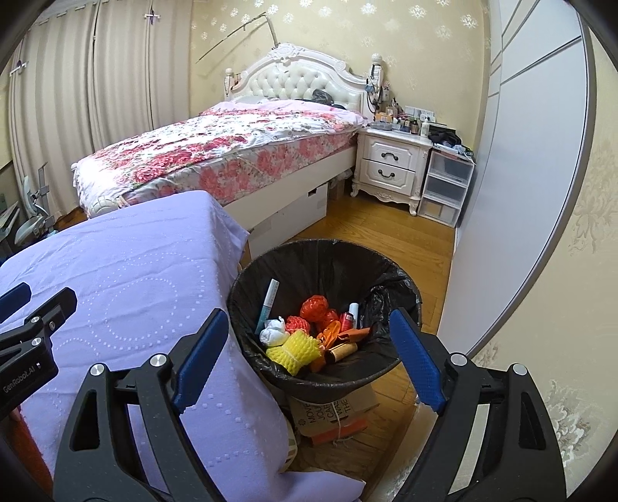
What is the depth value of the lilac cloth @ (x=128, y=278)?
about 23.2 centimeters
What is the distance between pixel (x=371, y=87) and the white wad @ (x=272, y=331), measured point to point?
about 197.6 centimeters
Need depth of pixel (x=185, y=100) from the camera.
about 238.1 centimeters
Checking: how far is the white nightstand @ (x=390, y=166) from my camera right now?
about 154.4 centimeters
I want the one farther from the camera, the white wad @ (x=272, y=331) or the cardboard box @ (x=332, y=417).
the cardboard box
